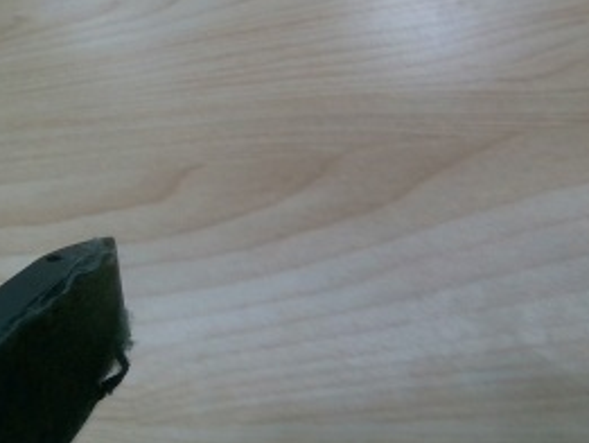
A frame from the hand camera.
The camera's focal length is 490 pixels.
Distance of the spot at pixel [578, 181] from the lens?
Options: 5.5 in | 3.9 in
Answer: 5.5 in
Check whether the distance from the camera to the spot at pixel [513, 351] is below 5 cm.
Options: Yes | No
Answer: No
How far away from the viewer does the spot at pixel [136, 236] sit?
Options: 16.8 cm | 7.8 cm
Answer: 16.8 cm
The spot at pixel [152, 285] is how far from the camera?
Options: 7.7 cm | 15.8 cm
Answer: 15.8 cm
